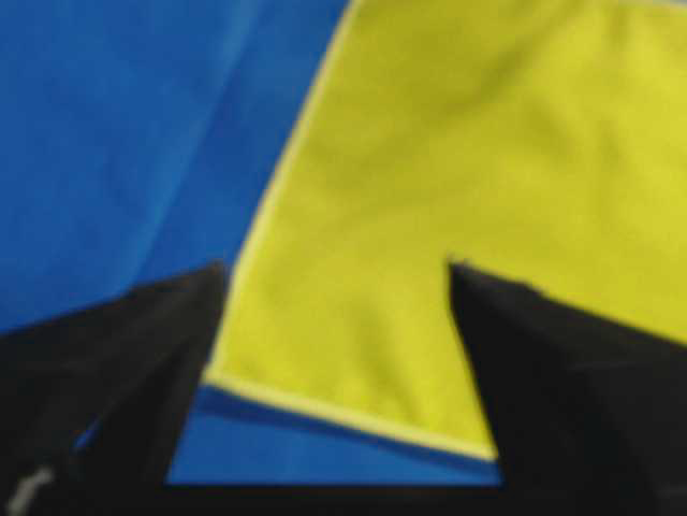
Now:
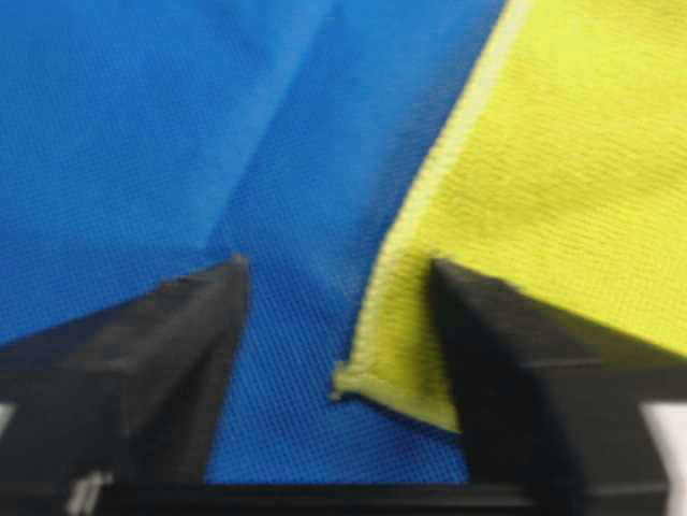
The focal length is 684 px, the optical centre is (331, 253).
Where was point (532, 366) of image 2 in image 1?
on the gripper
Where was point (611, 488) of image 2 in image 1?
on the gripper
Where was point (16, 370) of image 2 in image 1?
on the gripper
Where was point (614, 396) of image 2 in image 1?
on the gripper
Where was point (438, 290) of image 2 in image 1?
on the gripper
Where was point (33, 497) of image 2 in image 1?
on the gripper
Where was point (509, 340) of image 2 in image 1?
on the gripper
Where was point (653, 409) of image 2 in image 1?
moved
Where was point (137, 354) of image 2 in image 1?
on the gripper
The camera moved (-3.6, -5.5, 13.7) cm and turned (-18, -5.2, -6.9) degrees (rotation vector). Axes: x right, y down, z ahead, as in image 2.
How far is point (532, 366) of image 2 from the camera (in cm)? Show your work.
In image 1: it moves with the camera, so can't triangulate
Depth ≈ 9.6 cm
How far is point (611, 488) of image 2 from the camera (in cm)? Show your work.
In image 1: it moves with the camera, so can't triangulate
Depth ≈ 8.3 cm
